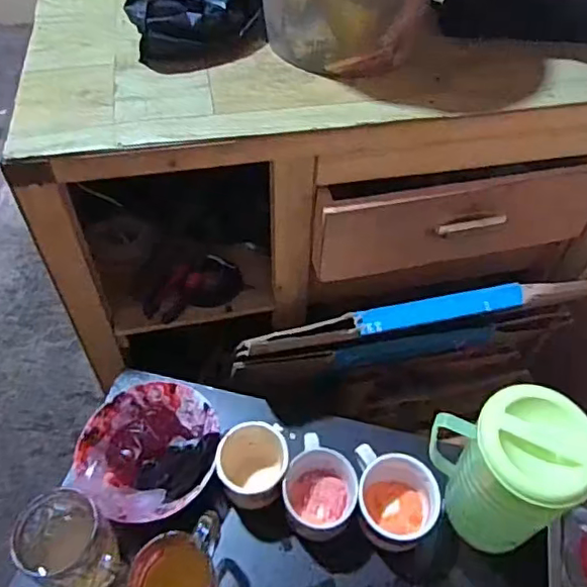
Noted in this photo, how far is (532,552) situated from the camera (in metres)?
0.66

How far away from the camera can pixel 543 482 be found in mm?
515

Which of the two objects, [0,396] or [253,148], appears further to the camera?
[0,396]

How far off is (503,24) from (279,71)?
303mm

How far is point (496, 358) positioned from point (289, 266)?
14.61 inches

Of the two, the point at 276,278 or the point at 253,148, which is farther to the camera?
the point at 276,278

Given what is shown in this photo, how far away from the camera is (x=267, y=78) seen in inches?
27.65

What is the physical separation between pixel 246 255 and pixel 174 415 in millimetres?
313

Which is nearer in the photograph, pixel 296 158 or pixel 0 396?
pixel 296 158

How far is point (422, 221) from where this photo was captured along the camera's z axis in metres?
0.74

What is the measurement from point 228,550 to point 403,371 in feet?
1.19

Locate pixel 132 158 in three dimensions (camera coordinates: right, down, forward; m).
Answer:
(-0.176, -0.151, 0.627)

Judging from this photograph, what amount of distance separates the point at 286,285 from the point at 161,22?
40.1 centimetres

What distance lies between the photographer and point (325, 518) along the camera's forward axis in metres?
0.68

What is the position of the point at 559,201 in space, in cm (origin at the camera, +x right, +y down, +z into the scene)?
(36.2, -12.6, 75.1)

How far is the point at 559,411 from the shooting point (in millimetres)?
532

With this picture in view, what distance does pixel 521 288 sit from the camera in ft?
2.56

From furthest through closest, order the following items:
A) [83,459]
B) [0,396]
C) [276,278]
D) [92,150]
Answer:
[0,396] → [276,278] → [83,459] → [92,150]

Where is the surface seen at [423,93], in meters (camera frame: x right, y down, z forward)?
(0.161, -0.248, 0.676)

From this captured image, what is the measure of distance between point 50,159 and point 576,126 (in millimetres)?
627

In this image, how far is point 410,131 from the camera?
660 mm

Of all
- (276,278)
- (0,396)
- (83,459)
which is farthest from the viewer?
(0,396)

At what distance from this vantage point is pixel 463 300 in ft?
2.53
